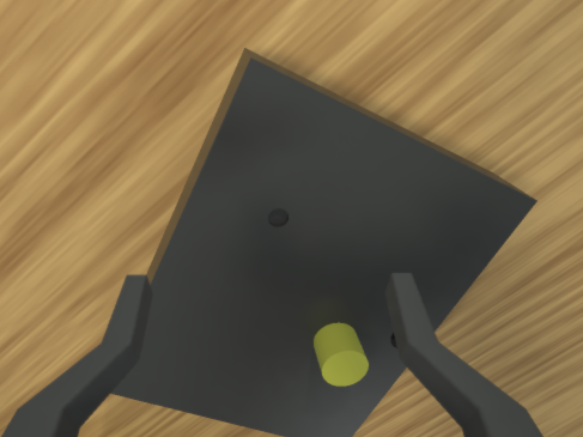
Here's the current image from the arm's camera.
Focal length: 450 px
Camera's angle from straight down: 28°
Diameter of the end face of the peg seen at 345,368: 27 millimeters
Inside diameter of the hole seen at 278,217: 11 millimeters
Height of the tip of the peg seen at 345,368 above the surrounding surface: 24 millimeters
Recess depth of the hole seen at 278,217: 3 millimeters
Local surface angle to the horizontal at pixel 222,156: 0°
